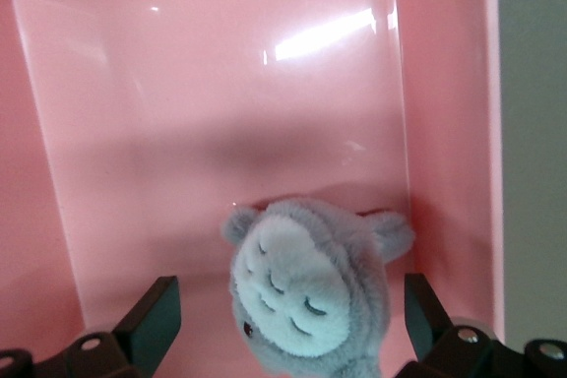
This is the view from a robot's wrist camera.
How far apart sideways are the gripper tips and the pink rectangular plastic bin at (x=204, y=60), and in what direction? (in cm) left by 5.4 cm
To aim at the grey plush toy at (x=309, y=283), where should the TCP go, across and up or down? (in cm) right by 0.7 cm, down by 0.3 cm
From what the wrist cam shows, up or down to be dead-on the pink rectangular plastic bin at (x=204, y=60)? up
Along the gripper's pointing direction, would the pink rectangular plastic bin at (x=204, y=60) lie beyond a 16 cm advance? no
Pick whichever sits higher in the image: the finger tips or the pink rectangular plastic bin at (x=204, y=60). the pink rectangular plastic bin at (x=204, y=60)
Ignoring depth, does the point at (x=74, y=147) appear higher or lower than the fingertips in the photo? higher
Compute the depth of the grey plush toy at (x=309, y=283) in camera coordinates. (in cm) approximately 16.9 cm
